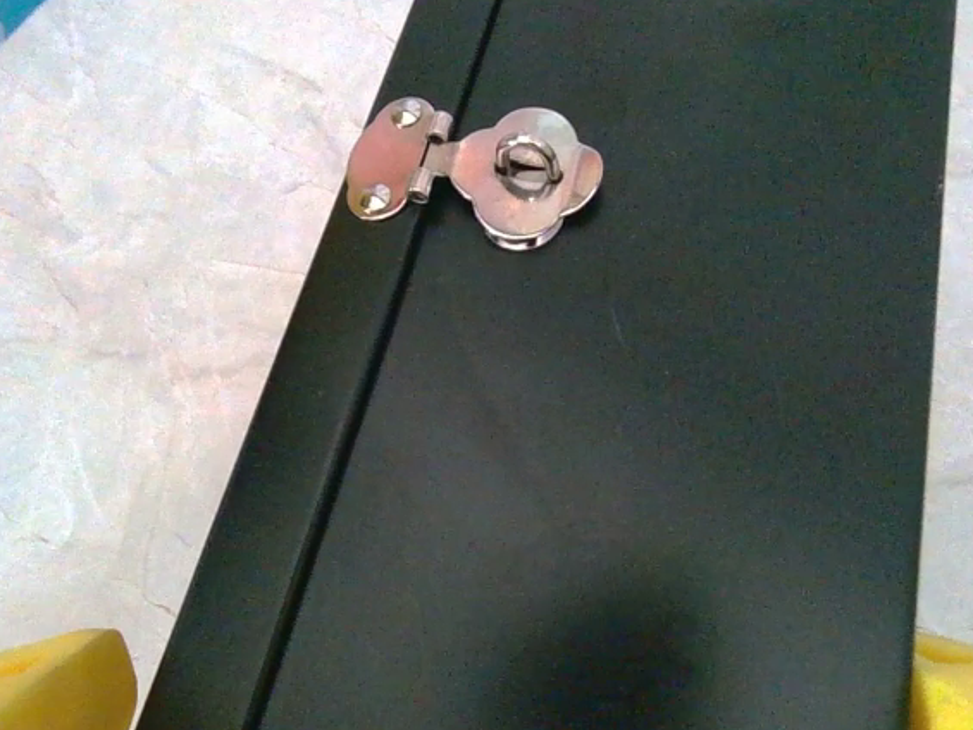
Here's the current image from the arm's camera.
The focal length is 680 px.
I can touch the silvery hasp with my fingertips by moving 0.2 centimeters to the right, 6.0 centimeters up and 3.5 centimeters forward.
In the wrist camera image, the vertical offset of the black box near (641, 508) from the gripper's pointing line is 2.6 centimeters up.
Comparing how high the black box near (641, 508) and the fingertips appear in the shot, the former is higher.
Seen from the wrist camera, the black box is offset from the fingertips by 2.0 centimeters to the right.
